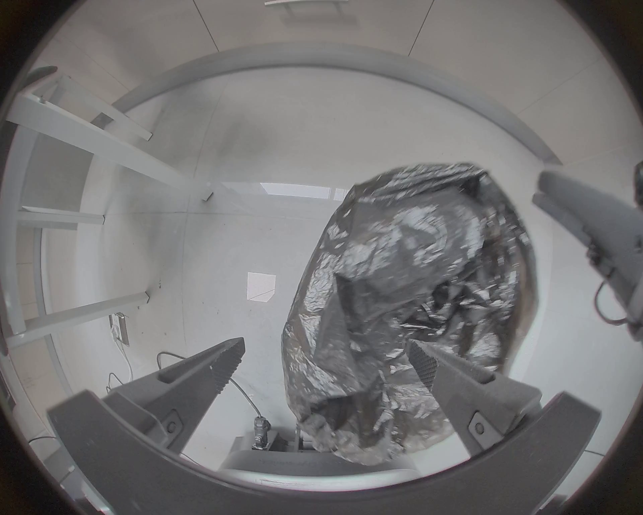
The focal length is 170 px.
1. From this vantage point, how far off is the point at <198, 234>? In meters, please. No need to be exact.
0.34
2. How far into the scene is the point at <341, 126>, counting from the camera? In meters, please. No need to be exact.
0.34
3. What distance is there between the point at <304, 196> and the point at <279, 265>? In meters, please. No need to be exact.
0.15
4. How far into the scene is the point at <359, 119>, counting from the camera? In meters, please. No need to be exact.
0.34
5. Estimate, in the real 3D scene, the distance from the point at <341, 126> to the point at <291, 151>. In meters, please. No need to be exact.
0.13
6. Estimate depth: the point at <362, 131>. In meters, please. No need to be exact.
0.34
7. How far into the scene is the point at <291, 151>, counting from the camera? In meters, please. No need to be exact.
0.34
